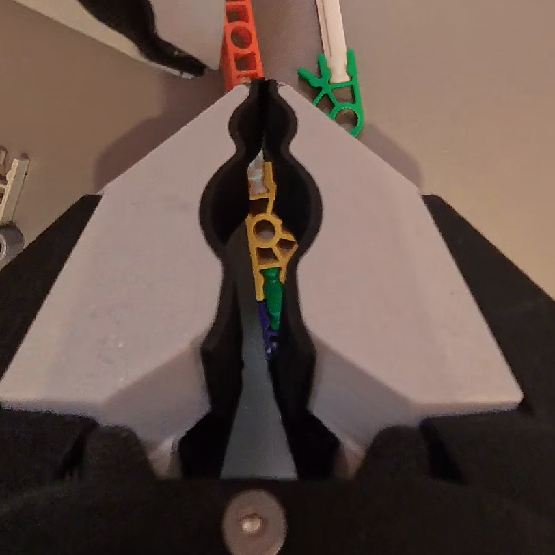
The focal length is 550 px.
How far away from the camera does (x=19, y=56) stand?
6.06 inches

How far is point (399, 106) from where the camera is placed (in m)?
0.147

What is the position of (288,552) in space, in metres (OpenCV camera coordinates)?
(0.001, 0.023, 0.056)

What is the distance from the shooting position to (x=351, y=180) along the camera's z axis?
0.322 ft

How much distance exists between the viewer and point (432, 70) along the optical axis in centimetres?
14.4

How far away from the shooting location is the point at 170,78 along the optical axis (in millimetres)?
151

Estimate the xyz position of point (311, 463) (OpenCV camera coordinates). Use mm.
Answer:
(9, 48, 172)

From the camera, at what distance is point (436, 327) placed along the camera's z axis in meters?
0.077

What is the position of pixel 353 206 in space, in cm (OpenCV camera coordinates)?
(1.3, -1.3, 9.3)

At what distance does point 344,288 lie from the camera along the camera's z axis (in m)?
0.081

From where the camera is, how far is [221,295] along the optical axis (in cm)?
7.9

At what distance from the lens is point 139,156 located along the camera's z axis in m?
0.158
